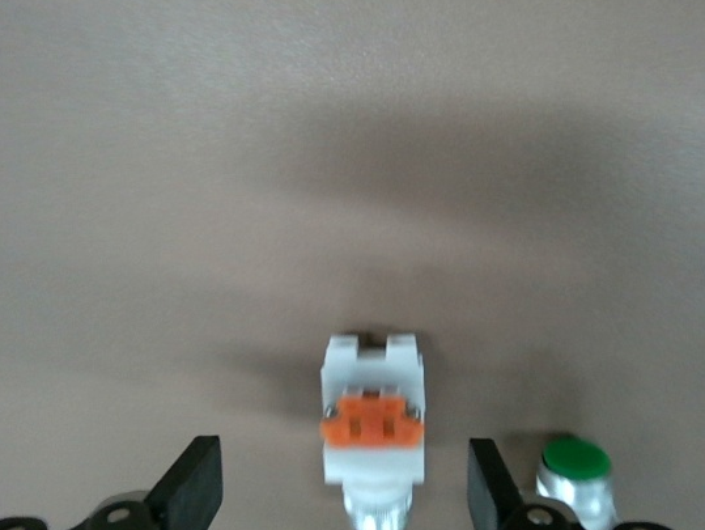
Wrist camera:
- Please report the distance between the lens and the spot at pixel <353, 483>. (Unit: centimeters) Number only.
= 18.8
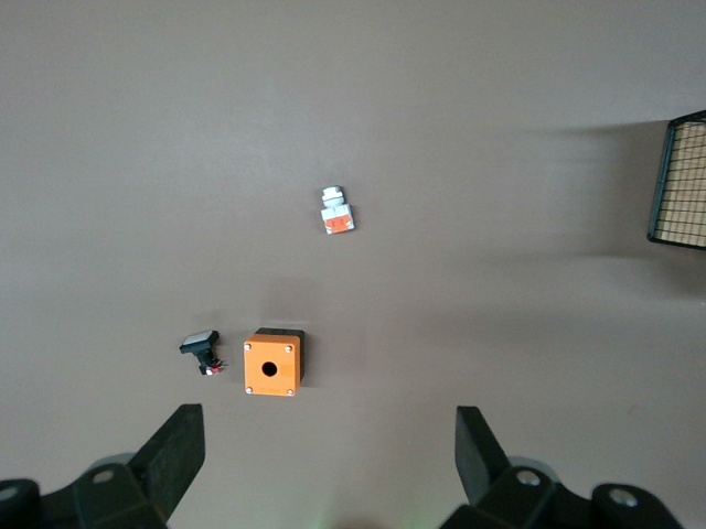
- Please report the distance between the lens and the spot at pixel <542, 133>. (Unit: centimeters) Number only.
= 56.5
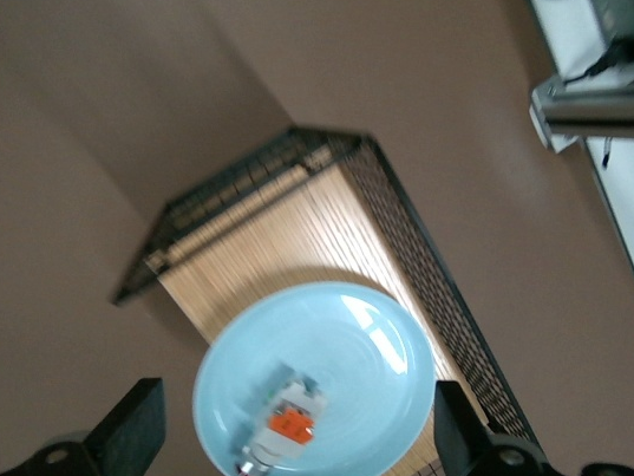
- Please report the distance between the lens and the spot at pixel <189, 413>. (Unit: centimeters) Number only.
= 52.1
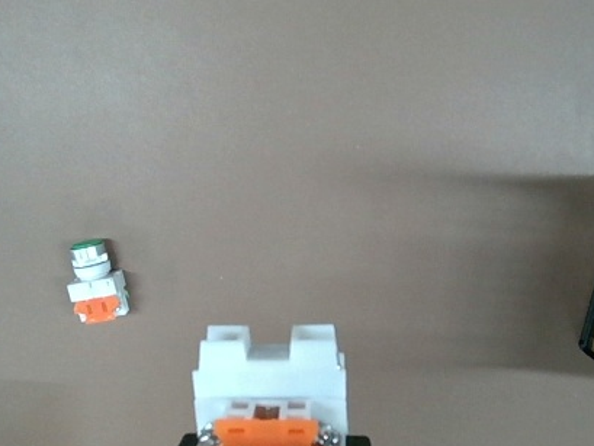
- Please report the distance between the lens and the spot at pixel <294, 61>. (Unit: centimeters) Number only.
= 44.7
